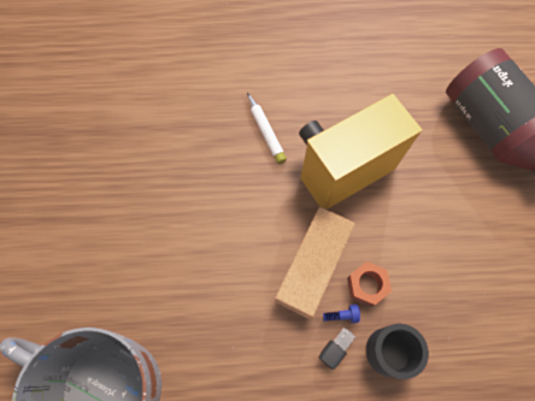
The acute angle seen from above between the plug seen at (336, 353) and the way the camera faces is 39°.
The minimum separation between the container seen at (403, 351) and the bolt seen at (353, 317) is 0.015 meters.
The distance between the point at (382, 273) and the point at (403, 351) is 0.066 meters.
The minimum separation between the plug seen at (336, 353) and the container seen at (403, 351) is 0.012 meters.
